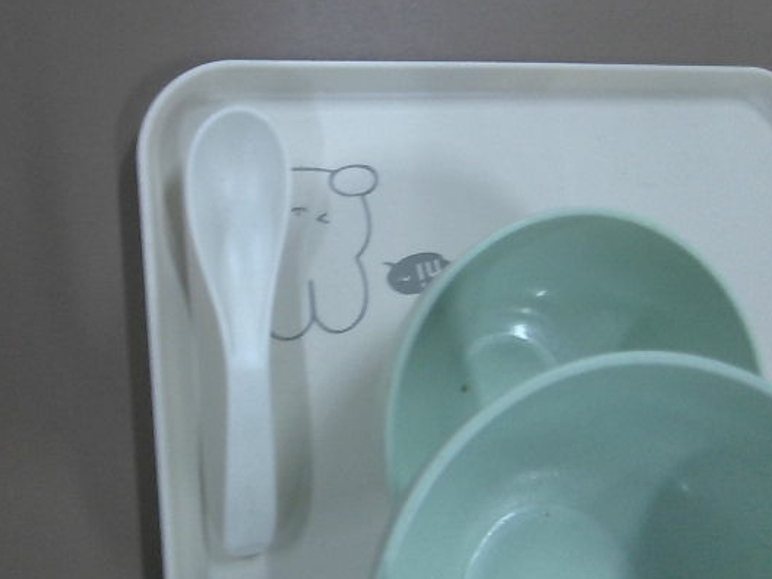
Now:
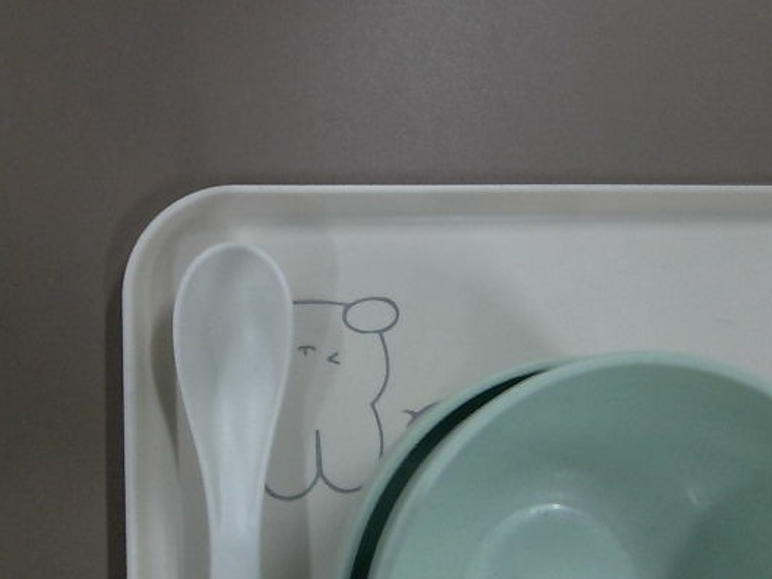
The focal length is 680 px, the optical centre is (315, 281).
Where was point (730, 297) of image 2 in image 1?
[657, 168]
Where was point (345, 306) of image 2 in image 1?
[331, 172]
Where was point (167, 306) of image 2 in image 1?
[175, 170]
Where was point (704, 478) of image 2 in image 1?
[636, 302]
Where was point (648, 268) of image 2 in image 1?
[589, 142]
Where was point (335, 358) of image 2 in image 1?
[324, 218]
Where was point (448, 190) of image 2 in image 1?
[419, 69]
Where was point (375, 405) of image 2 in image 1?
[359, 258]
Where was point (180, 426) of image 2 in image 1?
[192, 276]
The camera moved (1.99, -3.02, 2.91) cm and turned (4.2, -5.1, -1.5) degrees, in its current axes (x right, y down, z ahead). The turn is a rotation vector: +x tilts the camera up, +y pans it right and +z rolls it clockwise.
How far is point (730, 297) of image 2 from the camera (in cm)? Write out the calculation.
In image 1: (657, 168)
Lens distortion: small
Corrected for the turn = (657, 168) rotated by (-4.2, 5.1, 1.5) degrees = (735, 224)
Disparity in y = 224 - 297 = -73 px
Pixels from centre = 224 - 281 = -57 px
Depth = (focal length * move down - pixels from centre * move ahead) / disparity = (680 * (-3.02) - (-57) * 2.91) / (-73) = (-2053.6 - (-165.87)) / (-73) = -1887.73 / (-73) = 25.9 cm
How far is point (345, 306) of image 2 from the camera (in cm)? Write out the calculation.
In image 1: (331, 172)
Lens distortion: small
Corrected for the turn = (331, 172) rotated by (-4.2, 5.1, 1.5) degrees = (394, 223)
Disparity in y = 223 - 306 = -83 px
Pixels from centre = 223 - 281 = -58 px
Depth = (focal length * move down - pixels from centre * move ahead) / disparity = (680 * (-3.02) - (-58) * 2.91) / (-83) = (-2053.6 - (-168.78)) / (-83) = -1884.82 / (-83) = 22.7 cm
